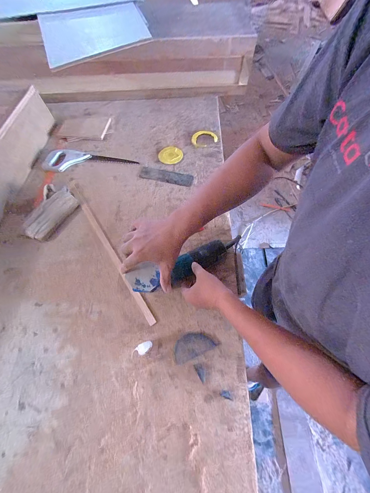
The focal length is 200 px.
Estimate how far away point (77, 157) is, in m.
0.753
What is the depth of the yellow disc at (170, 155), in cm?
77.7
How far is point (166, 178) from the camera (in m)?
0.732
